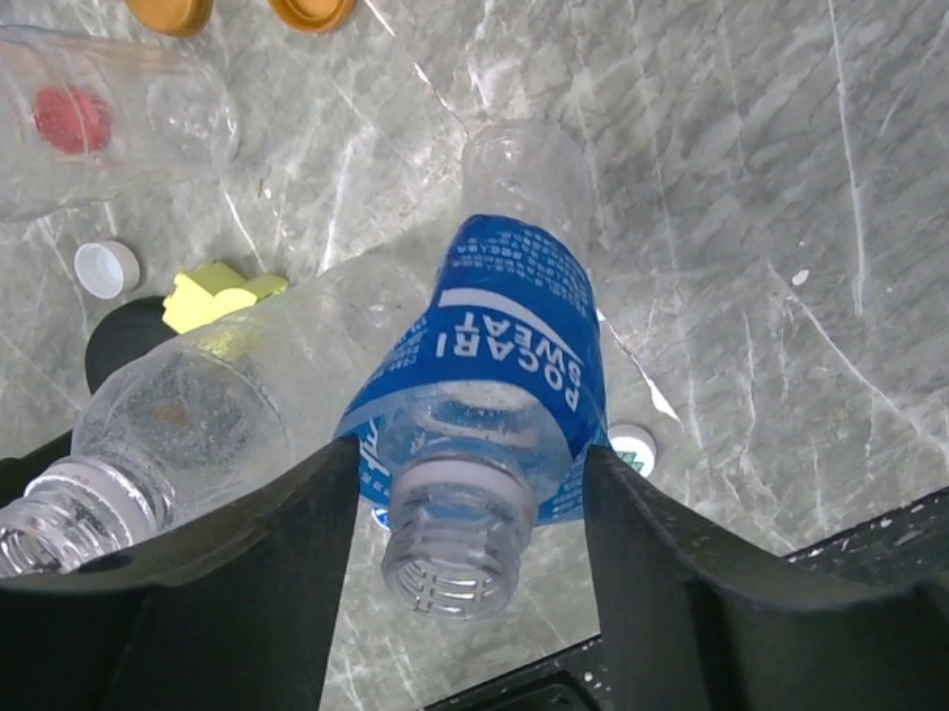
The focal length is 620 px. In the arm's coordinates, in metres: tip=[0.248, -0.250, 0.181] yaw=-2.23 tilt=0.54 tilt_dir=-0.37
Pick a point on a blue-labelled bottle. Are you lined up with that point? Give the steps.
Blue-labelled bottle: at (476, 420)
Going straight down, the gripper lands at: (473, 451)
Error right in the picture ≈ 0.003 m
Error up in the picture ≈ 0.012 m
Picture right, in the arm's axes = (cos(yaw), sin(yaw)) = (cos(-2.23), sin(-2.23)) = (-0.612, -0.790)
Picture up, in the arm's axes = (-sin(yaw), cos(yaw)) = (0.790, -0.612)
Move = error right × picture right + error up × picture up = 0.003 × (-0.612, -0.790) + 0.012 × (0.790, -0.612) = (0.008, -0.010) m
New position = tip + move = (0.248, -0.250) + (0.008, -0.010) = (0.256, -0.260) m
Distance to move = √(0.008² + (-0.010)²) = 0.013 m
Lined up (within 0.02 m)? 0.013 < 0.02, so yes
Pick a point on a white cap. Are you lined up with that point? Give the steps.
White cap: at (108, 268)
Going straight down, the gripper lands at: (473, 451)
Error right in the picture ≈ -0.246 m
Error up in the picture ≈ 0.006 m
Picture right, in the arm's axes = (cos(yaw), sin(yaw)) = (cos(-2.23), sin(-2.23)) = (-0.612, -0.790)
Picture up, in the arm's axes = (-sin(yaw), cos(yaw)) = (0.790, -0.612)
Move = error right × picture right + error up × picture up = -0.246 × (-0.612, -0.790) + 0.006 × (0.790, -0.612) = (0.155, 0.191) m
New position = tip + move = (0.248, -0.250) + (0.155, 0.191) = (0.403, -0.059) m
Distance to move = √(0.155² + 0.191²) = 0.246 m
Lined up (within 0.02 m)? 0.246 ≥ 0.02, so no
